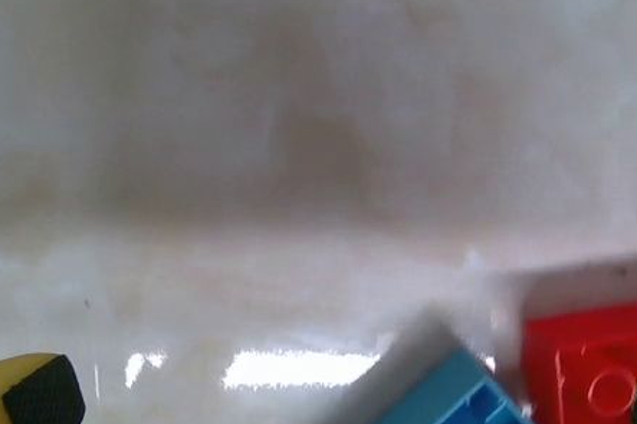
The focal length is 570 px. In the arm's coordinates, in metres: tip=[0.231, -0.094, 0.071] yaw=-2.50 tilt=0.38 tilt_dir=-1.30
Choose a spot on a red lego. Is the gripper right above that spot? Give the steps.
Red lego: at (584, 358)
Going straight down, the gripper lands at: (321, 283)
Offset right in the picture ≈ 0.066 m
Offset up in the picture ≈ -0.017 m
Picture right, in the arm's axes = (cos(yaw), sin(yaw)) = (cos(-2.50), sin(-2.50)) = (-0.801, -0.598)
Picture up, in the arm's axes = (-sin(yaw), cos(yaw)) = (0.598, -0.801)
Move = offset right * picture right + offset up * picture up = 0.066 * (-0.801, -0.598) + (-0.017) * (0.598, -0.801) = (-0.063, -0.026) m
Goal = tip + move = (0.231, -0.094) + (-0.063, -0.026) = (0.168, -0.120) m
Distance to move = sqrt((-0.063)^2 + (-0.026)^2) = 0.068 m
Lined up (within 0.02 m)? 0.068 >= 0.02, so no
